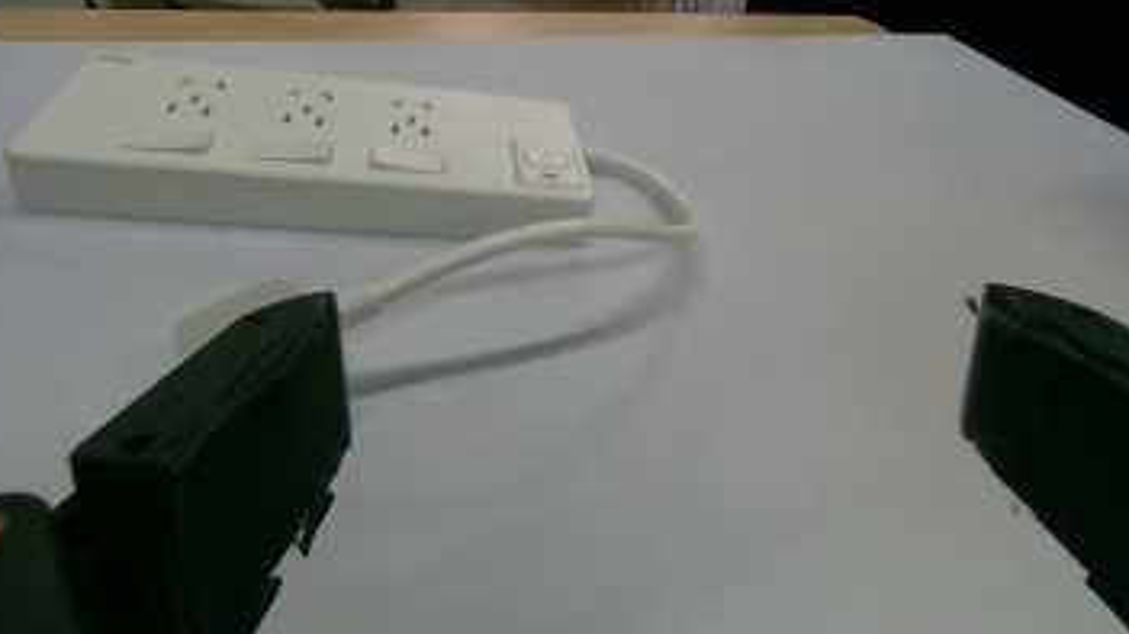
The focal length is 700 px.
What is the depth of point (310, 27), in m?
0.471
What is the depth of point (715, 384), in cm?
25.7
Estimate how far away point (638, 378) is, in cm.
25.2
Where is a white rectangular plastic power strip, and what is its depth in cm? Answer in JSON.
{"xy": [168, 139], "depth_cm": 26.1}
